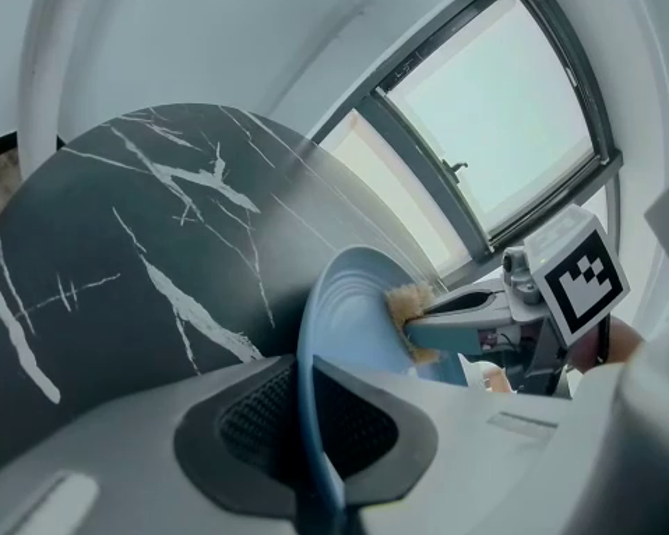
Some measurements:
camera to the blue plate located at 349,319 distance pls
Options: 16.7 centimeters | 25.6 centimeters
16.7 centimeters
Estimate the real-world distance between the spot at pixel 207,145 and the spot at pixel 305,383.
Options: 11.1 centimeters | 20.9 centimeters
20.9 centimeters
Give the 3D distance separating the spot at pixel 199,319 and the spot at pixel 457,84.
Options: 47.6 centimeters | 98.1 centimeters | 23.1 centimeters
98.1 centimeters
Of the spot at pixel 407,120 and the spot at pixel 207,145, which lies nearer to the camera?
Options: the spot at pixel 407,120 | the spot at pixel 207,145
the spot at pixel 207,145
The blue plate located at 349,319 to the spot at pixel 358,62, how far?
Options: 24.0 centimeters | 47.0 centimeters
47.0 centimeters
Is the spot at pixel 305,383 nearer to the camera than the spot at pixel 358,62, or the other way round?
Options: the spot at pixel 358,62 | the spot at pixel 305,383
the spot at pixel 305,383
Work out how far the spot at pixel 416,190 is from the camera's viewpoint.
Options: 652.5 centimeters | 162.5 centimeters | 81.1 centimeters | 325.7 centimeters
81.1 centimeters
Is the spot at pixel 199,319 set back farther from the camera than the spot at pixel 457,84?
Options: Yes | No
No
